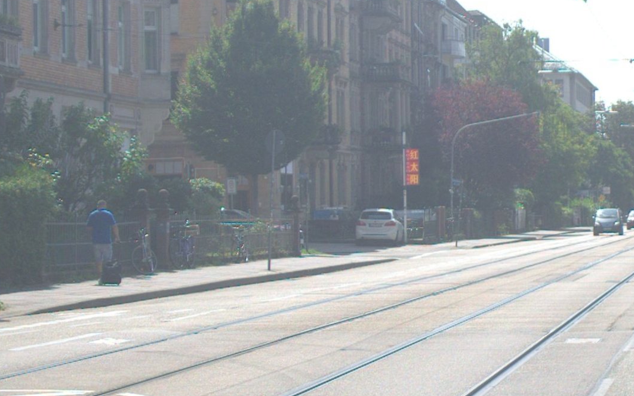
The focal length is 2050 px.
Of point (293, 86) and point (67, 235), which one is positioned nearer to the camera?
point (67, 235)

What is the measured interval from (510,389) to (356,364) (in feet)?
11.5

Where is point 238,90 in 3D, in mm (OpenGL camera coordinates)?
(-2739, 3718, -71450)

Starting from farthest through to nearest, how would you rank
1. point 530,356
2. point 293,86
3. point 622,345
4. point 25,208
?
point 293,86 > point 25,208 > point 622,345 > point 530,356

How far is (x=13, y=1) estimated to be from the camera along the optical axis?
179ft

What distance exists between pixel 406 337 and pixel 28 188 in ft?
51.2

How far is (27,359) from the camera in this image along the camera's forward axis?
68.0 feet

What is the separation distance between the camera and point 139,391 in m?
17.4

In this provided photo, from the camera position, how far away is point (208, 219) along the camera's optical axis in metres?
51.2

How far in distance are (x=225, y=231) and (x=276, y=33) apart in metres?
21.0

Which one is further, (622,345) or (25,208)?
(25,208)

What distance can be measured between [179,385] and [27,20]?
1396 inches

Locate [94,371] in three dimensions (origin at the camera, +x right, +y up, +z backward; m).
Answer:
(-2.12, -1.65, -19.62)

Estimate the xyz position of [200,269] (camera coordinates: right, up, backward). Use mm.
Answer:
(-2702, -1656, -47746)

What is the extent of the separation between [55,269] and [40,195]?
1.79 metres

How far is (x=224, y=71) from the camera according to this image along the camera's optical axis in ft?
236

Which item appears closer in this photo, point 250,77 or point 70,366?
point 70,366

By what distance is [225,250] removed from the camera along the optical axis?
52747 millimetres

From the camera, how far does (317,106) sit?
71674 millimetres

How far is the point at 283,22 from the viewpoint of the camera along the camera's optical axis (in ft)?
239

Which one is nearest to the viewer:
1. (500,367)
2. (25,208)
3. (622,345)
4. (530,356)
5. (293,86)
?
(500,367)

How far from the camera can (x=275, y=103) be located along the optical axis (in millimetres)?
71210

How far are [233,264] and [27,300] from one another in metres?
18.5
